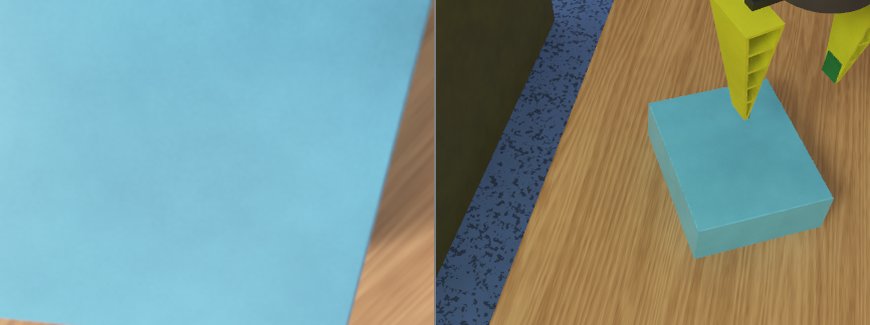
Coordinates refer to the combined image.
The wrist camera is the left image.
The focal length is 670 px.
So how far away from us is the box at pixel (164, 94) in this picture? Give it in centimeters. Round it. Digits only. 15
How far into the scene is the surface at (413, 157), counting from the camera? Give it in centimeters. Round it. Digits only. 20
How far apart are the surface at (44, 315) and the box at pixel (164, 94) in real space, point to point? Give it in centimeters. Round it. Digits only. 7
